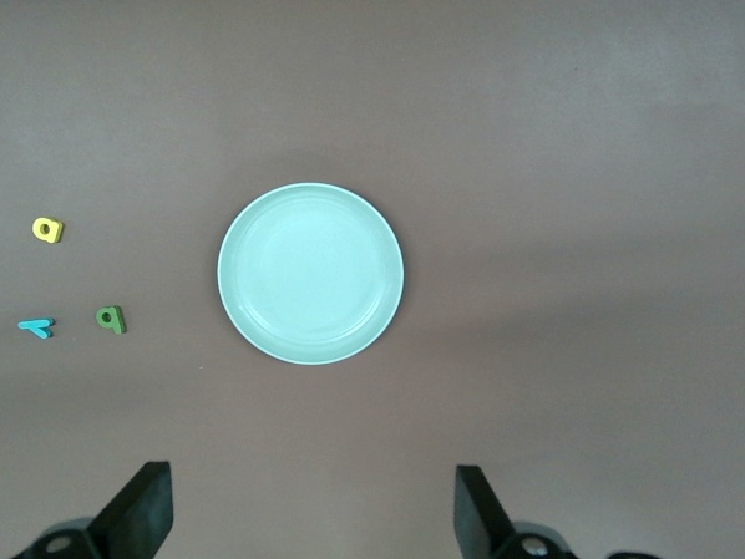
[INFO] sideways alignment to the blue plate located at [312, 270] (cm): left 3
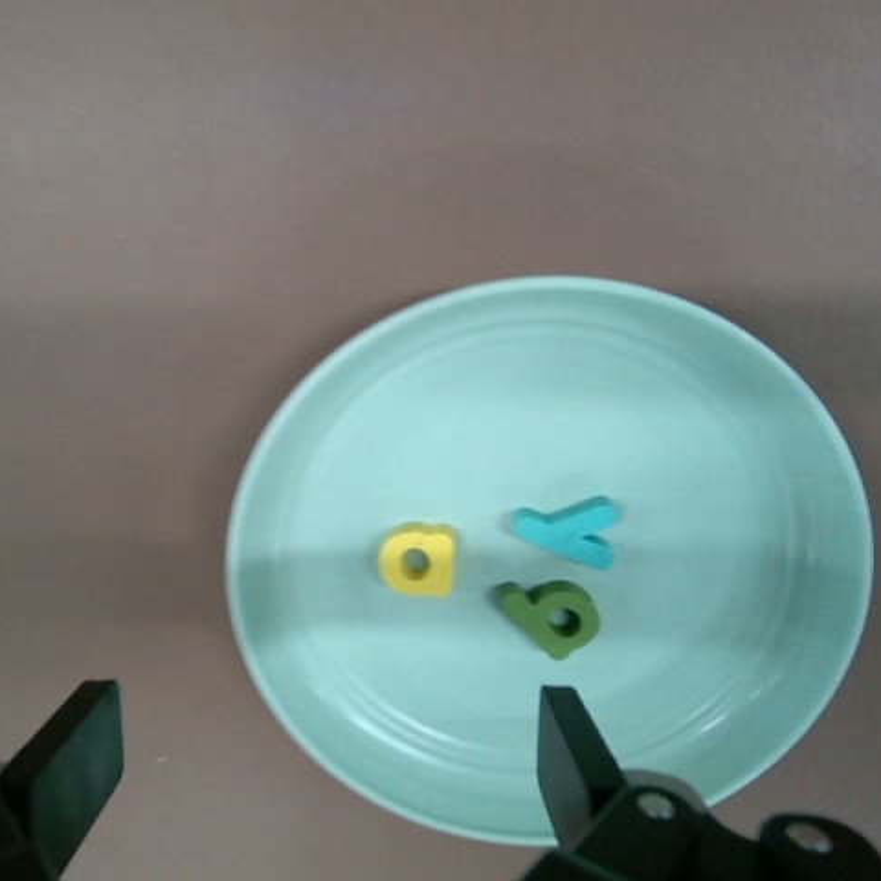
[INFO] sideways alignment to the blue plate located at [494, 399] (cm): right 5
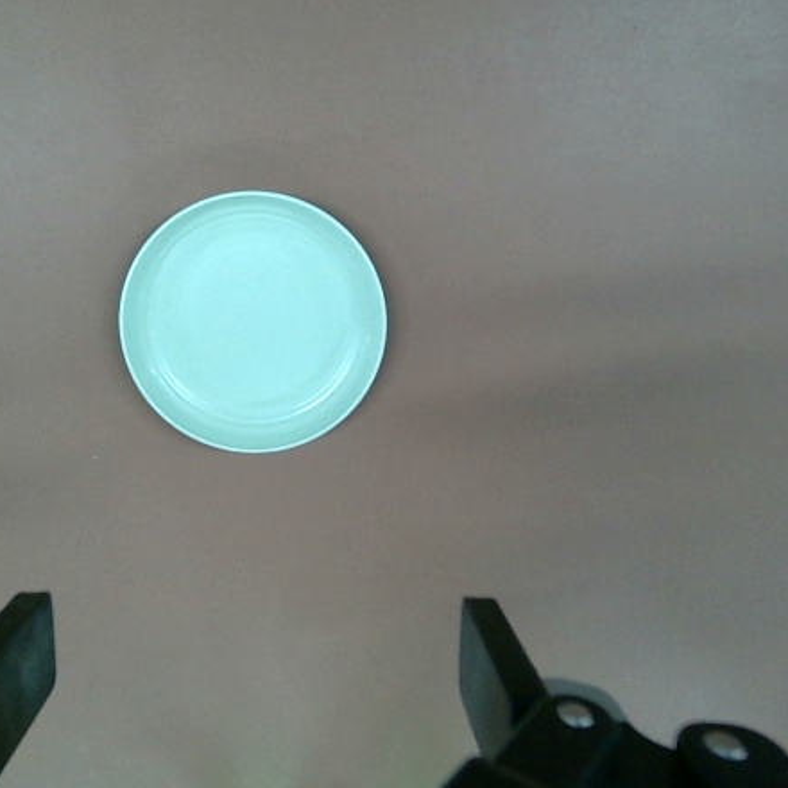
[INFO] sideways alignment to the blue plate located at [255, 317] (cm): left 3
